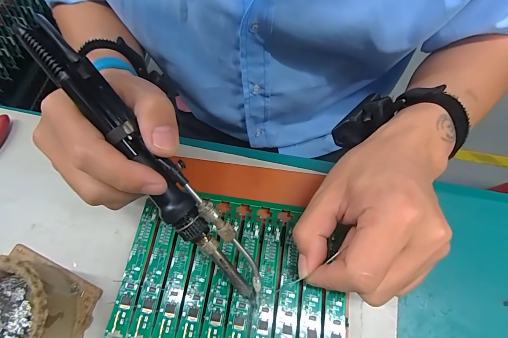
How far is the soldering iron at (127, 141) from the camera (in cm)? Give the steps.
Edge pixels: (17, 25), (256, 304)
True span across the line of sight ≈ 22.5 cm
Apparent span = sqrt((256 - 17)^2 + (304 - 25)^2) = 367 px
Focal length ≈ 300 px
Distance from the camera = focal length * true span / apparent span = 300 * 22.5 / 367 = 18.4 cm
